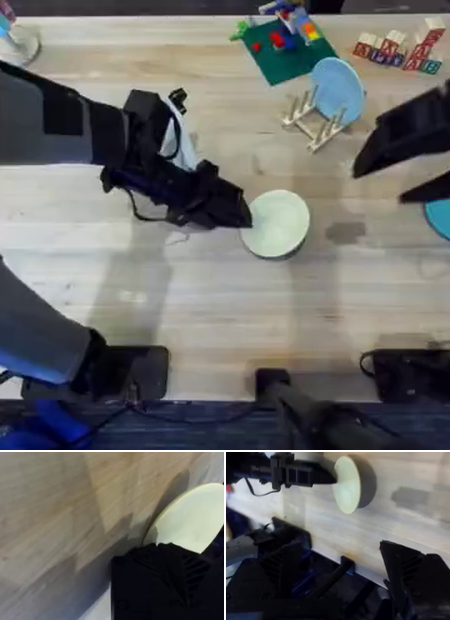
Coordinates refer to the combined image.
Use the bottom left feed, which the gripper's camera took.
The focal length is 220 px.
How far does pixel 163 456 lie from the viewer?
14.6 centimetres

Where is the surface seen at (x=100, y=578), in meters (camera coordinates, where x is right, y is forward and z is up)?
(-0.008, 0.150, -0.029)

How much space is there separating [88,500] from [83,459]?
0.77 inches

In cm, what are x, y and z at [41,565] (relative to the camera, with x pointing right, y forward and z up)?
(-2.9, 8.7, -1.2)

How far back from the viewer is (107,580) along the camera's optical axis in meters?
0.166

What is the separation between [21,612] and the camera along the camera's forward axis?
0.091m

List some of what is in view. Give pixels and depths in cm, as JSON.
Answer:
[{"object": "plate", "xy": [194, 517], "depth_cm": 20.8}]

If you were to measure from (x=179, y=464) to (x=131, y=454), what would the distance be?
94 millimetres

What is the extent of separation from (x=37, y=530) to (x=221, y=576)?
124 millimetres

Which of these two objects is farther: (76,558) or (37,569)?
(76,558)

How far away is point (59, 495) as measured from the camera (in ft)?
0.254

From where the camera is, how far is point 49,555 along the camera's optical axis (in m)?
0.089

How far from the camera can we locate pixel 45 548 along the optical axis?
0.085 m

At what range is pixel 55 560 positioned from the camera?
3.69 inches

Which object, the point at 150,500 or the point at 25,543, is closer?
the point at 25,543

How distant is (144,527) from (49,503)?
0.396 ft

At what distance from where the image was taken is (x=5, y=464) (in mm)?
55

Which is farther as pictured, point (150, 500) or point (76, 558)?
point (150, 500)
